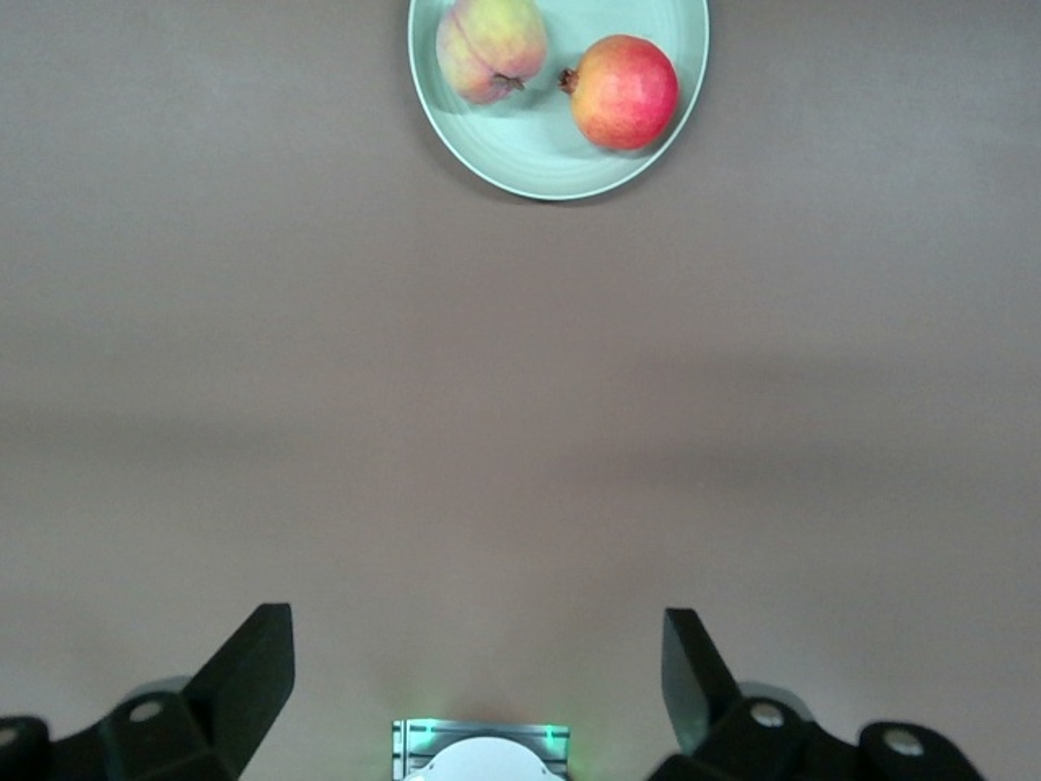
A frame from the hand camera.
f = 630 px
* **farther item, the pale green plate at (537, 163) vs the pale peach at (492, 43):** the pale green plate
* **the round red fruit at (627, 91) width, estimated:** 0.078m
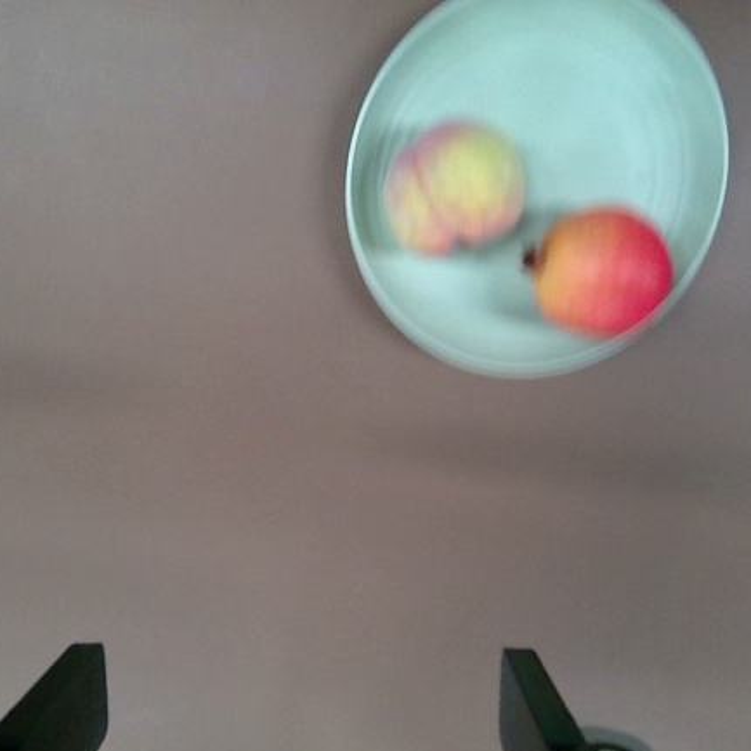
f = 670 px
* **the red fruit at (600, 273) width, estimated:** 0.073m
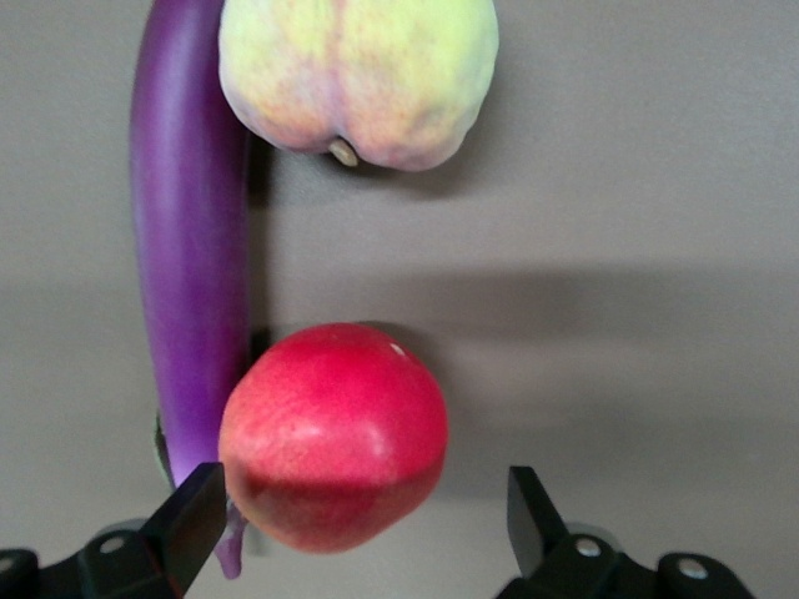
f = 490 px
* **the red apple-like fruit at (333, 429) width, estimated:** 0.078m
